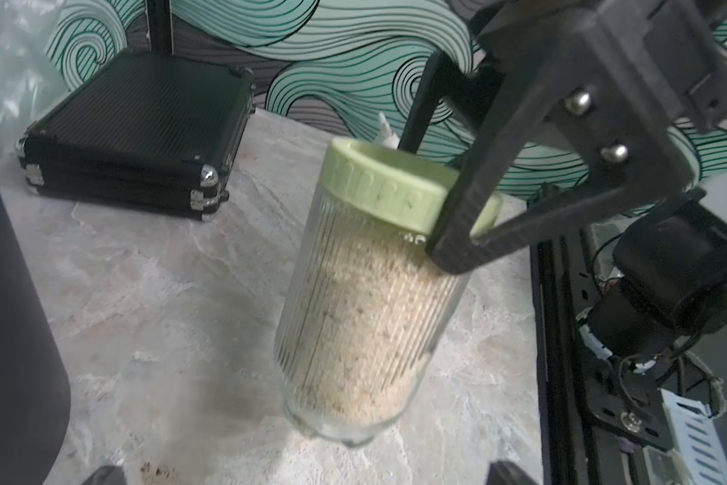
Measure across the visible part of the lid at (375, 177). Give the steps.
Physical span: about 4.9 cm
Opposite edges: (325, 158), (443, 204)
Span in the image = sqrt((443 - 325)^2 + (204 - 158)^2) = 127 px
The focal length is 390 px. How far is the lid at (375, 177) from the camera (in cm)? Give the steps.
Distance from the camera = focal length * physical span / span in the image = 390 * 4.9 / 127 = 15.0 cm
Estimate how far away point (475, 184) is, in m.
0.128
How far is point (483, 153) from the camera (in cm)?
12.6
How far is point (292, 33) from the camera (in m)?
0.666
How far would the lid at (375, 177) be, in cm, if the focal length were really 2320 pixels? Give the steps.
Distance from the camera = focal length * physical span / span in the image = 2320 * 4.9 / 127 = 89.5 cm
